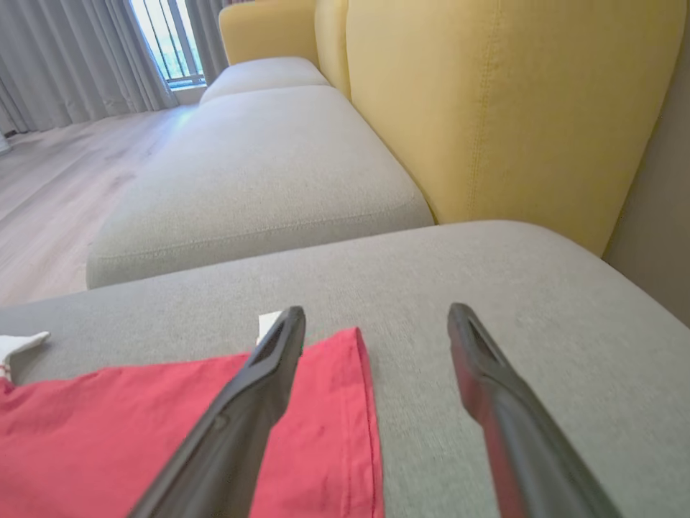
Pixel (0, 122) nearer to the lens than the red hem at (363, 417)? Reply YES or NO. NO
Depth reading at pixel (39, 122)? It's roughly 314.1 cm from the lens.
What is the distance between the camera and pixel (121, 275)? 53.4 cm, roughly.
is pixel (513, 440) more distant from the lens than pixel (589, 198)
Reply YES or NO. NO
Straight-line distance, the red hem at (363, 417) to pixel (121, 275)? My estimate is 47.0 cm.
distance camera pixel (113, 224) Roughly 58.9 cm.
